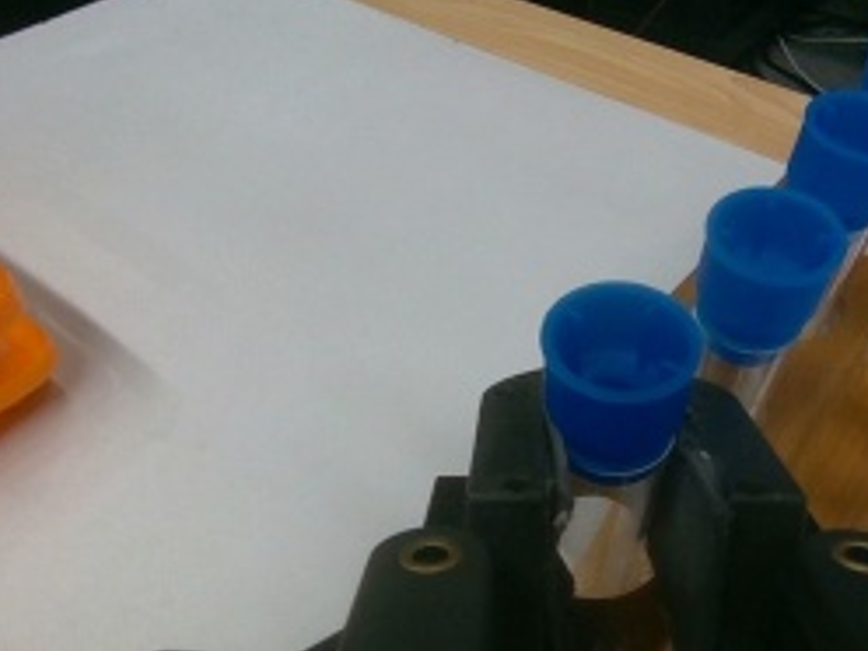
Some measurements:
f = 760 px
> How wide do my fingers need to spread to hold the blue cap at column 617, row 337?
1.4 cm
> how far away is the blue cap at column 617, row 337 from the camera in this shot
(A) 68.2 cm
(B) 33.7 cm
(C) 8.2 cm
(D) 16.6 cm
(C)
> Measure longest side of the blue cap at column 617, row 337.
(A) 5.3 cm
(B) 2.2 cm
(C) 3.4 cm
(B)
